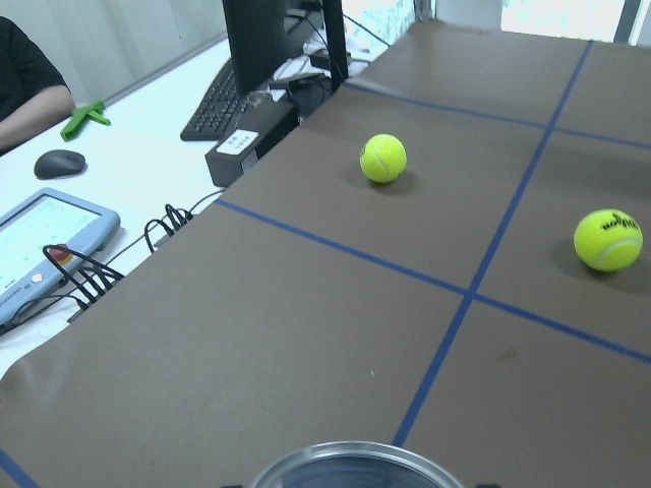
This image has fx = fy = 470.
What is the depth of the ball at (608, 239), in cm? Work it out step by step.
Actual size ≈ 6.9 cm
Edge pixels: (608, 209), (608, 270)
Apparent size = 270 - 209 = 61 px
Depth = focal length * actual size / apparent size = 470 * 6.9 / 61 = 53.2 cm
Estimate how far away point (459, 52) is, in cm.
103.2
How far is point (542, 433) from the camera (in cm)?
42.3
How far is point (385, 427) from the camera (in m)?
0.441
